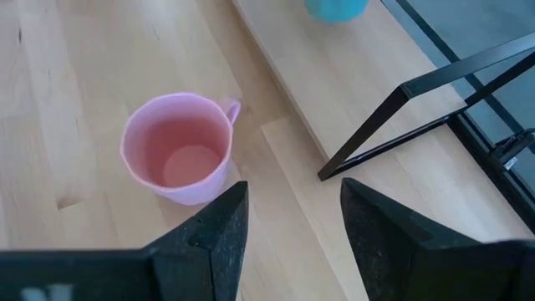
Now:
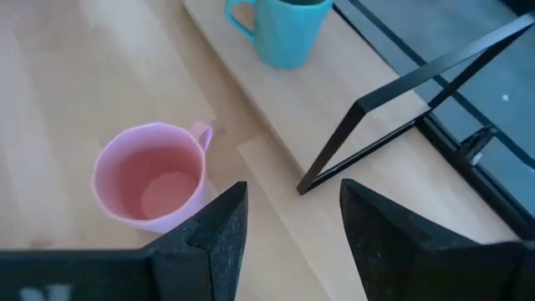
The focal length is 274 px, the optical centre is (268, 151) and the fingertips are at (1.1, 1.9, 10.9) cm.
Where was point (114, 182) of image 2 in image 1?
[141, 148]
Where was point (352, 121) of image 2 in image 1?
[391, 107]
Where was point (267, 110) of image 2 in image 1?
[296, 92]
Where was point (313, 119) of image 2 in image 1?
[343, 105]
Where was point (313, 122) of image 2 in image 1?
[343, 109]
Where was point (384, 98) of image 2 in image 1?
[429, 85]
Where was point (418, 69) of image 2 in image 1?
[457, 63]
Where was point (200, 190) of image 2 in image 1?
[225, 164]
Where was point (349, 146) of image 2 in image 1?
[378, 136]
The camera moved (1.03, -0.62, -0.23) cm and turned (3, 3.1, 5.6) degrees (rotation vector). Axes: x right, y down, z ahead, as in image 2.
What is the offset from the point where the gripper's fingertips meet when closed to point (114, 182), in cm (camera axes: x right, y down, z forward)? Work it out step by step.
Same point in image 1: (141, 148)
Lens distortion: small
With the camera's turn undone = (141, 148) rotated by (-3, -3.1, -5.6) degrees = (123, 176)
Disparity in x = 123 - 114 = 9 px, too small to triangulate
Depth by eye ≈ 23.9 cm
Right of the camera ≈ -13.6 cm
Down from the camera ≈ 2.7 cm
Offset = (right, down, depth) - fingertips = (-13.6, 2.7, 23.9) - (1.1, 1.9, 10.9) = (-14.7, 0.8, 13.0) cm
Would the fingertips close on that exact spot? no
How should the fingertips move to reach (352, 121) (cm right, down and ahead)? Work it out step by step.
Same point in image 1: (391, 107)
Lens distortion: small
With the camera's turn undone = (391, 107) rotated by (-3, -3.1, -5.6) degrees = (369, 112)
Disparity in x = 369 - 352 = 17 px
Pixels from centre = 369 - 268 = 101 px
Depth = (focal length * move right - pixels from centre * move ahead) / disparity = (274 * 1.03 - 101 * (-0.23)) / 17 = (282.22 - (-23.23)) / 17 = 305.45 / 17 = 18.0 cm
Right of the camera = (x - centre x) * depth / focal length = (352 - 268) * 18.0 / 274 = 5.5 cm
Down from the camera = (y - centre y) * depth / focal length = (121 - 151) * 18.0 / 274 = -2.0 cm
Offset = (right, down, depth) - fingertips = (5.5, -2.0, 18.0) - (1.1, 1.9, 10.9) = (4.4, -3.9, 7.1) cm
Would the fingertips close on that exact spot? no
